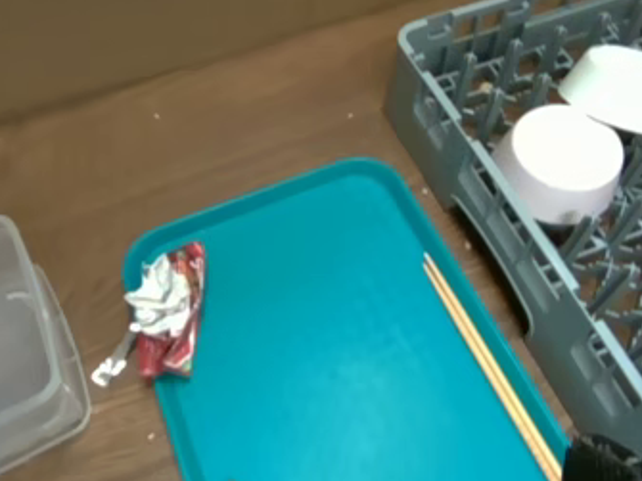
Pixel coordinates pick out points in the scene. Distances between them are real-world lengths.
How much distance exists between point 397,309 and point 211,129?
30.1cm

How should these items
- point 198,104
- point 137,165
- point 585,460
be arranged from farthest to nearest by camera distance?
point 198,104 → point 137,165 → point 585,460

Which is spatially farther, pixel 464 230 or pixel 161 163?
pixel 161 163

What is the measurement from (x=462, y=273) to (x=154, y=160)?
1.163ft

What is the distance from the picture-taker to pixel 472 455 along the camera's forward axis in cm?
52.8

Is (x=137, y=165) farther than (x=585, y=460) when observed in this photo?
Yes

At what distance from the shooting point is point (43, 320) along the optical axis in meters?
0.478

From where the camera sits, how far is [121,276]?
24.17 inches

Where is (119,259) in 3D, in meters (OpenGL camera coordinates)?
(-0.207, -0.020, -0.625)

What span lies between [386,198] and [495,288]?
14.3cm

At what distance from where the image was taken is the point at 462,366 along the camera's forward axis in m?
0.567

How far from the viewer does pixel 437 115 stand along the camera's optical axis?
0.618 meters

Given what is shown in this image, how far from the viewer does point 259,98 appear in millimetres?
737

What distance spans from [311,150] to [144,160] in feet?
0.616

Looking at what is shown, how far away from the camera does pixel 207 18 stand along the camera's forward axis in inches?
28.43

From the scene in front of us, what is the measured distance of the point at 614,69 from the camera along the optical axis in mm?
591

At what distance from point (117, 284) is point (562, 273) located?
407 mm

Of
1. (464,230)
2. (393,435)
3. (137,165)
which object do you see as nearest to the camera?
(393,435)

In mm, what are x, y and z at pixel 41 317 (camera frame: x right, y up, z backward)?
(-223, -61, -479)

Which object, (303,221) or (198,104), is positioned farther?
(198,104)

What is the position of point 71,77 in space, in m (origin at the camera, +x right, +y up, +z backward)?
(-0.293, 0.191, -0.710)

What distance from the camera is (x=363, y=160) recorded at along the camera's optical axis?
26.29 inches

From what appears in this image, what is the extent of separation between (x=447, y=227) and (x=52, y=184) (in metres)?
0.430
